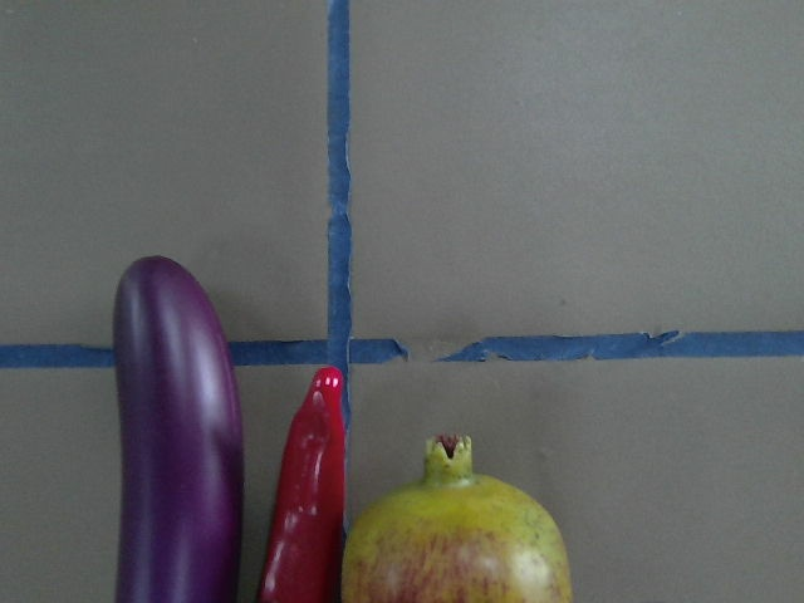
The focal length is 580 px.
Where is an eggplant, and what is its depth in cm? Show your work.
Location: (177, 386)
Endpoints: (120, 430), (241, 429)
Apparent span = sqrt((241 - 120)**2 + (430 - 429)**2) = 121 px
Real span ~ 4.3 cm
Distance from the camera = focal length * real span / apparent span = 580 * 4.3 / 121 = 20.6 cm
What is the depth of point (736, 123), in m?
0.26
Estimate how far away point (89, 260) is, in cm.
26.4
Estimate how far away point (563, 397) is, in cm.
23.9
